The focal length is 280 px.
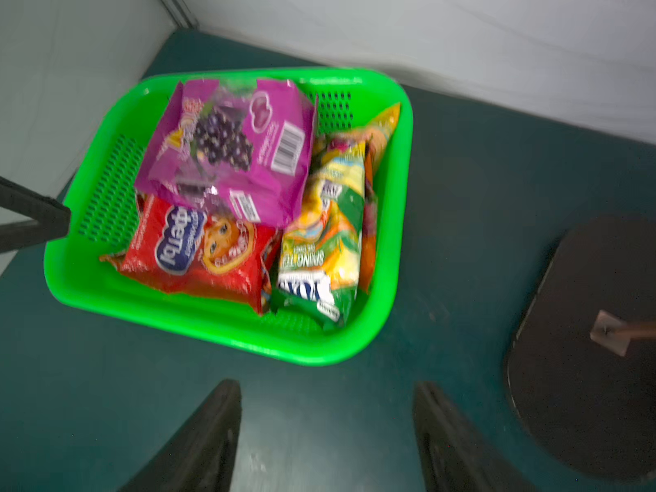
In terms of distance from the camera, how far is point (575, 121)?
33.8 centimetres

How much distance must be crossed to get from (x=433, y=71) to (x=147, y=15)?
1.653 ft

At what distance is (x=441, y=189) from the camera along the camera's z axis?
341mm

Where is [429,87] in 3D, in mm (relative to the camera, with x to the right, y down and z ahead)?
(145, -213, 403)

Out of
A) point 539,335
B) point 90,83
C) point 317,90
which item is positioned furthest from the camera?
point 90,83

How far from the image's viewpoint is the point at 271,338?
0.238 metres

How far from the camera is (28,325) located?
0.386m

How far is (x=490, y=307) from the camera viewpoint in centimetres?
29.3

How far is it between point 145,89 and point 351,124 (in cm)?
26.6

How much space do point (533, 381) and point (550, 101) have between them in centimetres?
29.4

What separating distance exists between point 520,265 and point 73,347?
56.7 centimetres

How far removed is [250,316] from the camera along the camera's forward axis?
0.964 feet

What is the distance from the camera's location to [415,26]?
1.122 feet

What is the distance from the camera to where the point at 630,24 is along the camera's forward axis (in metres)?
0.254

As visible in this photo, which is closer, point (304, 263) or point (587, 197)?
point (304, 263)

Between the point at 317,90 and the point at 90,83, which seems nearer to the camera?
the point at 317,90

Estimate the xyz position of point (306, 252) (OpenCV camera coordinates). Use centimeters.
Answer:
(-2.1, 0.5, 26.2)
